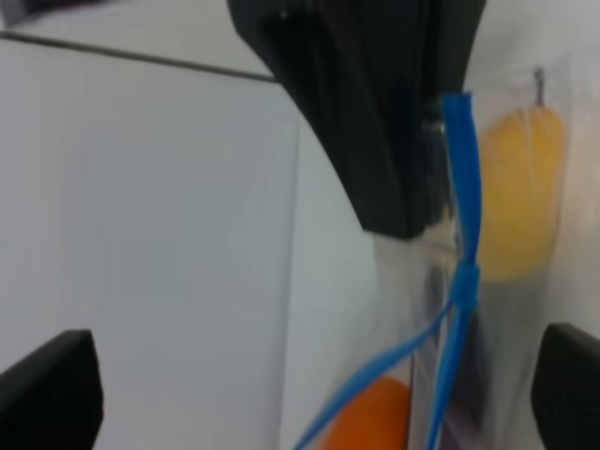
In the gripper's frame, what is the left/right and up/down move toward the yellow pear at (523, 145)? Reply in plain English. Answer: You'd go 4.0 inches right and 0.2 inches up.
How far away along the pointing direction is the yellow pear from the gripper fingertips? Reply in plain English. Answer: The yellow pear: 6.5 inches.
